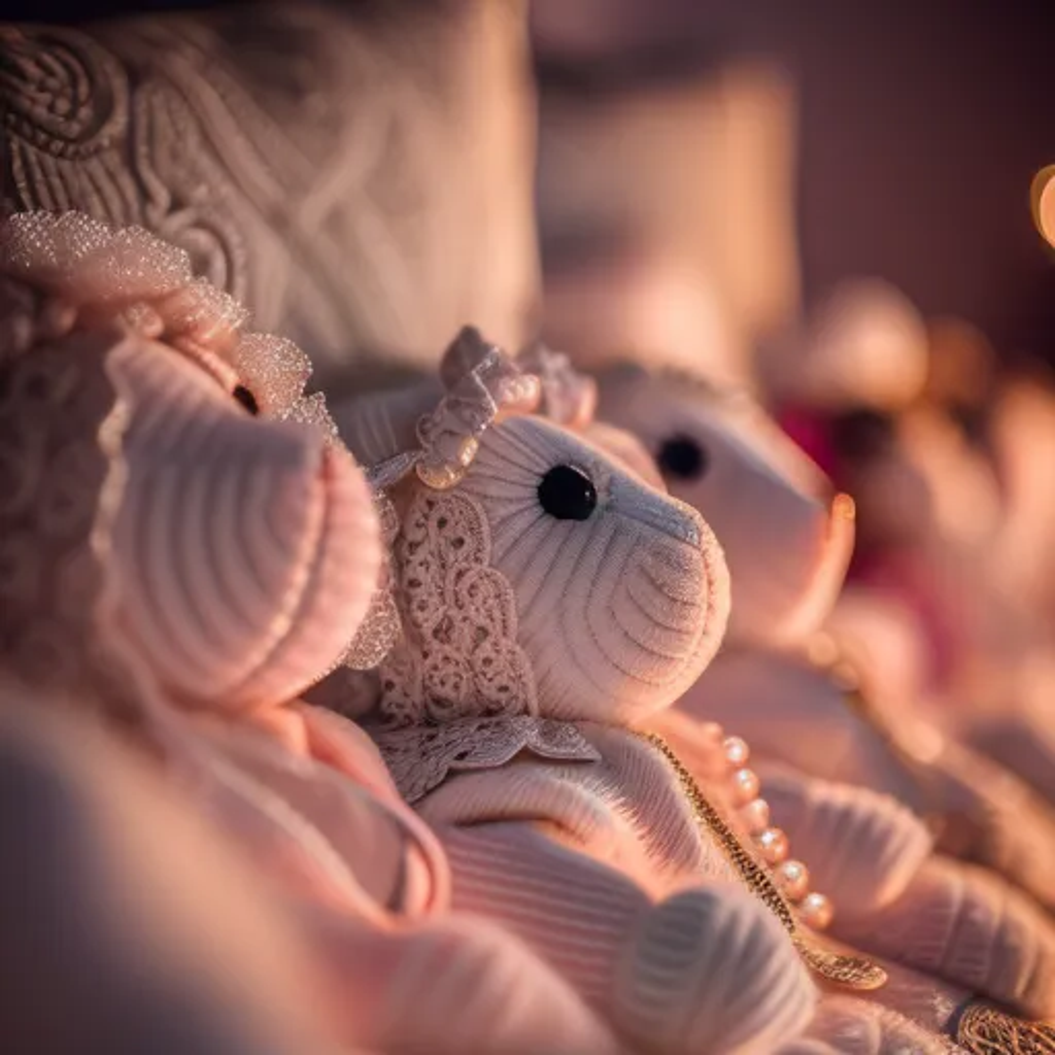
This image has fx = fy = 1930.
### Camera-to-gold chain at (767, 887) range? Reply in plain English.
It's roughly 39.1 centimeters from the lens.

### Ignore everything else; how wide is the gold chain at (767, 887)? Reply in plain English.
Probably around 0.4 centimeters.

